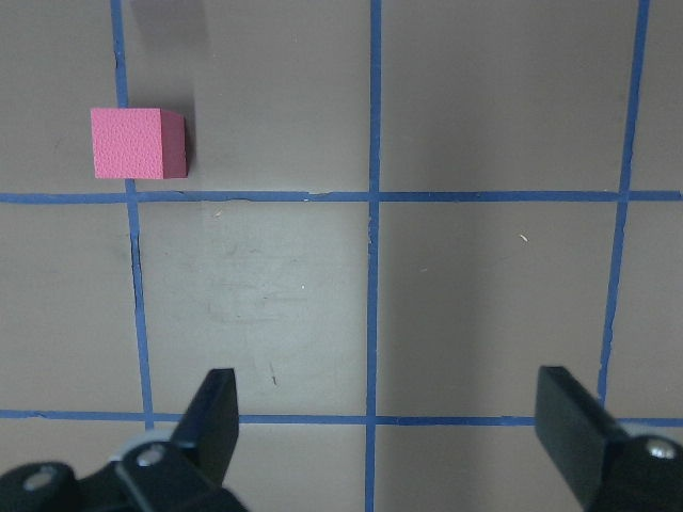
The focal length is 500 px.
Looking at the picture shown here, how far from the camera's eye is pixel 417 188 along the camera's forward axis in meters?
0.483

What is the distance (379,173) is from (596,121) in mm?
208

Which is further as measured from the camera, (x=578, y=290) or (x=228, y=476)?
(x=228, y=476)

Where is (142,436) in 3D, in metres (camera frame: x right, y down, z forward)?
(-0.226, 0.199, 0.543)

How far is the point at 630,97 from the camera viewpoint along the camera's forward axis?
461 millimetres

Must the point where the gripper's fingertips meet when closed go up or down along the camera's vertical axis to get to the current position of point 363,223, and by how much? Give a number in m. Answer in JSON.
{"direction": "up", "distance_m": 0.069}

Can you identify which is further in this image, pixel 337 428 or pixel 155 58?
pixel 337 428

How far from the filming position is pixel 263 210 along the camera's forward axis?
492mm

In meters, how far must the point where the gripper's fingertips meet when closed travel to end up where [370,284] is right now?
0.344

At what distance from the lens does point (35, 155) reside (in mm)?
486

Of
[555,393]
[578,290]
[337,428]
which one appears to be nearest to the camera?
[555,393]

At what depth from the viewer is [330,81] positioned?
0.466 m

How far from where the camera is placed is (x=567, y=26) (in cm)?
45.1

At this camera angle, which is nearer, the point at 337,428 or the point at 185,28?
the point at 185,28

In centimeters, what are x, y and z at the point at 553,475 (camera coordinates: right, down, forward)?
(22.0, 24.0, 54.0)

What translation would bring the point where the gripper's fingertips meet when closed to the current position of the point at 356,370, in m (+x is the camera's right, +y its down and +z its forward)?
(-0.004, 0.083, 0.363)

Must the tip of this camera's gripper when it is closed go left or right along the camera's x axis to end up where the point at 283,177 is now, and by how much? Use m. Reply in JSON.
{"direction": "left", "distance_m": 0.076}

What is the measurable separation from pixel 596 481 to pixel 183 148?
1.473 feet

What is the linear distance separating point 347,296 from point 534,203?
20.4 cm

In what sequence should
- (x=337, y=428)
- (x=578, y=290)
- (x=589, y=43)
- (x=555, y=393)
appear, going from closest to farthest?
(x=555, y=393) → (x=589, y=43) → (x=578, y=290) → (x=337, y=428)

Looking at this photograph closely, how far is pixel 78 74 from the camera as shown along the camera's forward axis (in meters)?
0.470

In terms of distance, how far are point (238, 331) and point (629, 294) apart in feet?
1.302

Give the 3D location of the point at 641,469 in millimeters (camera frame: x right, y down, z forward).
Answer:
(54, 40, 93)

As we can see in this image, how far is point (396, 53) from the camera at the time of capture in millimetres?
459

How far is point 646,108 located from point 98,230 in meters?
0.541

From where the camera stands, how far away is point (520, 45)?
45.5 cm

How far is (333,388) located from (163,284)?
20.6cm
